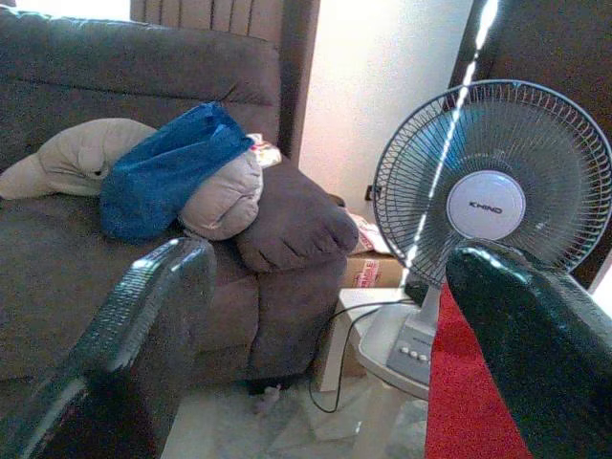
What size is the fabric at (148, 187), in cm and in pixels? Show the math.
Actual size ~ 41.1 cm
Edge pixels: (104, 231), (226, 112)
Apparent size = sqrt((226 - 104)**2 + (231 - 112)**2) = 170 px
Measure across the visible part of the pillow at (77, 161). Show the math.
Actual size ~ 17.9 cm
Edge pixels: (76, 125), (79, 194)
Apparent size = sqrt((79 - 76)**2 + (194 - 125)**2) = 69 px
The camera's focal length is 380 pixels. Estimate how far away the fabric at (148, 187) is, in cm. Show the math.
Depth = focal length * actual size / apparent size = 380 * 41.1 / 170 = 91.9 cm
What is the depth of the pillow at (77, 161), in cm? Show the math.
Depth = focal length * actual size / apparent size = 380 * 17.9 / 69 = 98.6 cm
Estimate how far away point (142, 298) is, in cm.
6.8
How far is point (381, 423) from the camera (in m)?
0.82
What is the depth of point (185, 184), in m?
0.88
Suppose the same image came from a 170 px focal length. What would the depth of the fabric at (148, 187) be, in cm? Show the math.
Depth = focal length * actual size / apparent size = 170 * 41.1 / 170 = 41.1 cm
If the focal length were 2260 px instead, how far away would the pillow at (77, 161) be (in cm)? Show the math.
Depth = focal length * actual size / apparent size = 2260 * 17.9 / 69 = 586.3 cm
